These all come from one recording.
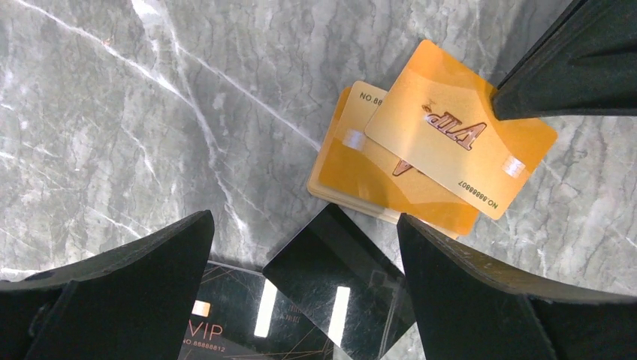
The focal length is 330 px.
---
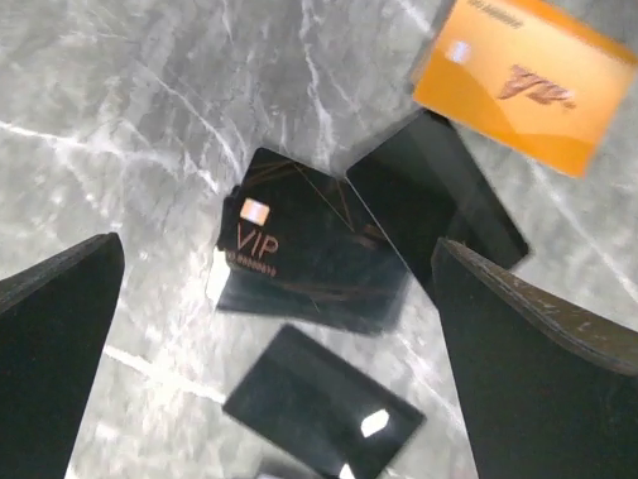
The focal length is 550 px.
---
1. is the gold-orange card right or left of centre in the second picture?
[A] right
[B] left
[A] right
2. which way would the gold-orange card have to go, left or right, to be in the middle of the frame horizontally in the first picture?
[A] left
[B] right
[A] left
